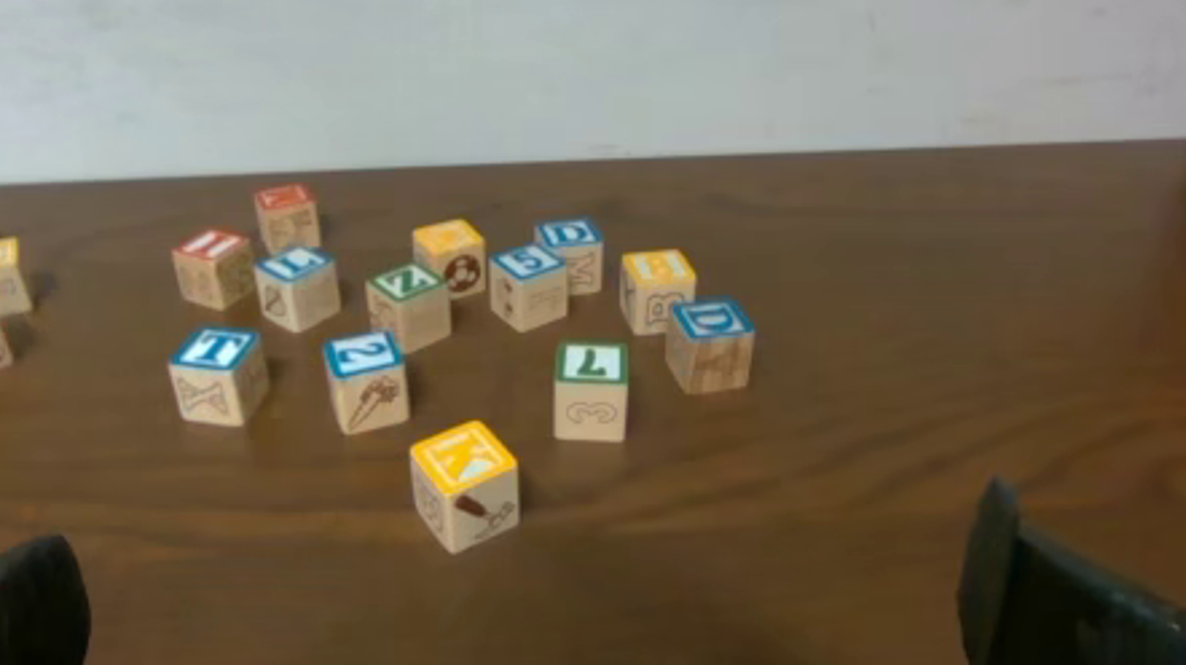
[request] Trimming the image upward from its lower edge, which of the umbrella-marked cube at [712, 336] or the block at [460, 462] is the last to be trimmed off?
[reply] the umbrella-marked cube
[request] If the umbrella-marked cube at [712, 336] were nudged slightly rightward in the image, would it get farther sideways from the block at [460, 462]?
[reply] yes
[request] In standard image coordinates, where y grows downward, which of the umbrella-marked cube at [712, 336] or the block at [460, 462] has the larger y value?
[reply] the block
[request] If some code reports x(the umbrella-marked cube at [712, 336]) > x(the block at [460, 462]) for this photo, which way across the image, right or left, does its x-axis run?
[reply] right
